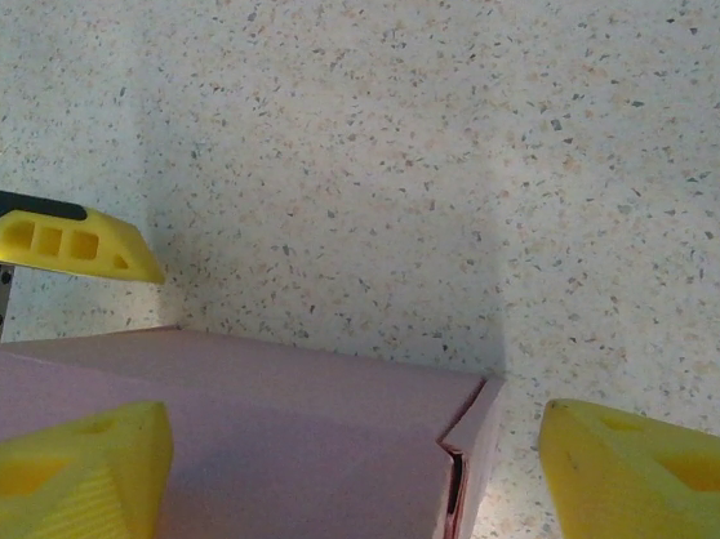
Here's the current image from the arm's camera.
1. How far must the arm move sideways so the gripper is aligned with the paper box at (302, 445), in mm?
Left 11mm
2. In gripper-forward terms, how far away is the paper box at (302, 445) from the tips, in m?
0.008m
